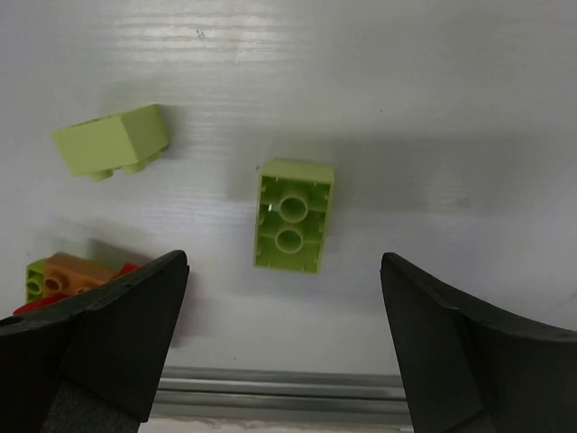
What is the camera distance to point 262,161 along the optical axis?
0.169 m

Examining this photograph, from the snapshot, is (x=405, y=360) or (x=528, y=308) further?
(x=528, y=308)

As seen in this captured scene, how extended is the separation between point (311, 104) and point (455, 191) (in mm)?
80

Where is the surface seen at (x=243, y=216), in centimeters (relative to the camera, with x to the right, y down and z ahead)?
(-2.7, 0.1, 18.2)

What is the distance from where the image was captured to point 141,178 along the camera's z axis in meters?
0.177

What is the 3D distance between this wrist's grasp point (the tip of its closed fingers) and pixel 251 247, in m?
0.044

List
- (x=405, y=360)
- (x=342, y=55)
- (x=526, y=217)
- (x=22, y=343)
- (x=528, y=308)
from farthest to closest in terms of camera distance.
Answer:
1. (x=528, y=308)
2. (x=526, y=217)
3. (x=342, y=55)
4. (x=405, y=360)
5. (x=22, y=343)

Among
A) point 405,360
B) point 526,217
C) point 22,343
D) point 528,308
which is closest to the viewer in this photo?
point 22,343

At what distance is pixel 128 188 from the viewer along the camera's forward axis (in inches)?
7.08

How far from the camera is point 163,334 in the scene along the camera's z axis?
0.407 feet

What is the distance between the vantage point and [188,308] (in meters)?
0.210

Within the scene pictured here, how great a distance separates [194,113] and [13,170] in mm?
104

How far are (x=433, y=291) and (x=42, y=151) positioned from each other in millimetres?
189

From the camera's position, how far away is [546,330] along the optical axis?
0.069 m

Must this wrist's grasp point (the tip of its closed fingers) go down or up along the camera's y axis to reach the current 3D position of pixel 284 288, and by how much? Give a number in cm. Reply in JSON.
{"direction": "down", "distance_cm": 2.3}

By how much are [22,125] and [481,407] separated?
0.213 metres

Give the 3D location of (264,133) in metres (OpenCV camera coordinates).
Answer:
(-0.015, -0.037, 0.163)

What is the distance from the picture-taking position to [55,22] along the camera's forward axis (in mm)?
149

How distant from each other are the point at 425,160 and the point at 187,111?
11.1cm

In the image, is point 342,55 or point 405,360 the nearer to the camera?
point 405,360

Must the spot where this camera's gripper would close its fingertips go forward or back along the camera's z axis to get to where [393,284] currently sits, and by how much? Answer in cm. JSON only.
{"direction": "back", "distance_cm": 2.0}

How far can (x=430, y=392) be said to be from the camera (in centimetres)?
9.3

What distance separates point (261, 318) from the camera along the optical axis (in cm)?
21.0

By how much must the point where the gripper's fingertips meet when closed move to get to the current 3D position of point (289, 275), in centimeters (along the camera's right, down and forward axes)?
(0.2, 1.5, 4.6)

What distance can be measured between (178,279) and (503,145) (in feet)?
0.496

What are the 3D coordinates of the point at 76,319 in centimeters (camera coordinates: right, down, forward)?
(-4.9, 2.3, 7.8)

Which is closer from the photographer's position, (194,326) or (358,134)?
(358,134)
